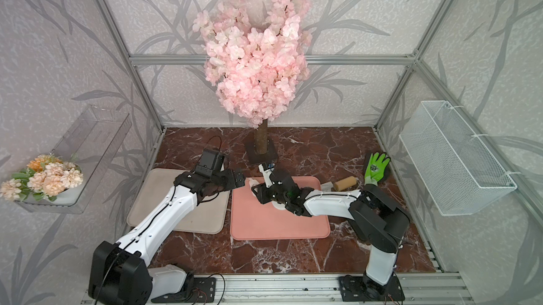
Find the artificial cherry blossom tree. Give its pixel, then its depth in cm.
(257, 86), 67.9 cm
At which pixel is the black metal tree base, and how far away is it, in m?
(270, 155), 1.110 m
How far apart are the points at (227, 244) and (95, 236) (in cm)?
45.9
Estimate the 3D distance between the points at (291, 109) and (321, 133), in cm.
20.2
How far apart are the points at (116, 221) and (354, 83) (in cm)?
118.4
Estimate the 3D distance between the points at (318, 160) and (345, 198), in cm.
54.4
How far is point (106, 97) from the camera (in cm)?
85.9
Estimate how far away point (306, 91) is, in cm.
111.6
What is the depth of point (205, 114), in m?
1.218
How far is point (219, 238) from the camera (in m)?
0.860
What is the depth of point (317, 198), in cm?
64.2
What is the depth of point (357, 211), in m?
0.494
